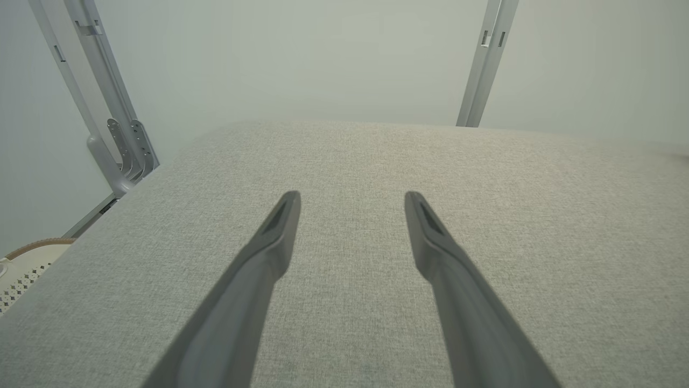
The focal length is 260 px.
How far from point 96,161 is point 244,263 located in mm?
854

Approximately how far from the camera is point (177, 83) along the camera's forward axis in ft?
2.40

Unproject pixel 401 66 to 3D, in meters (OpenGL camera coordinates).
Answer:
(0.150, 0.312, -0.692)

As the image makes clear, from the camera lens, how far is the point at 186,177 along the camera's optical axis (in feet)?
1.06

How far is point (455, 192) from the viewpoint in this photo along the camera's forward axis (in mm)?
288

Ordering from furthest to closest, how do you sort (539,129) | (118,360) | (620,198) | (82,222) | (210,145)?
(539,129) > (82,222) > (210,145) > (620,198) > (118,360)

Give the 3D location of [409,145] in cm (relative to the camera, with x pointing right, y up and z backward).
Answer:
(9.4, 5.6, -38.1)

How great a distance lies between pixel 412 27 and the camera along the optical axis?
0.64 m

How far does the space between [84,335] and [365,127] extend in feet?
1.33

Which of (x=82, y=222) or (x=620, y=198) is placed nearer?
(x=620, y=198)

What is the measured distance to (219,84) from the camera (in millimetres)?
732

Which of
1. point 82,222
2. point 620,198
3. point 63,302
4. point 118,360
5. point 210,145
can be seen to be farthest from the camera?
point 82,222

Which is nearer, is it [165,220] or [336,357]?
[336,357]

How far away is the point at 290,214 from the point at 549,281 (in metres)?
0.22

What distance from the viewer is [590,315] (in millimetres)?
182

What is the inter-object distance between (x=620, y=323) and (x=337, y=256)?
21.4 centimetres

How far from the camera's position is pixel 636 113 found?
2.419 feet

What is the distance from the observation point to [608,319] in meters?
0.18

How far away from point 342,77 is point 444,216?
568 millimetres

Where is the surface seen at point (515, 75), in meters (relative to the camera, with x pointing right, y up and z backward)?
(0.466, 0.298, -0.702)

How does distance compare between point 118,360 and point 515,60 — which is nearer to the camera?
point 118,360

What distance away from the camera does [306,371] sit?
0.16 meters

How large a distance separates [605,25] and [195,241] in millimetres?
990
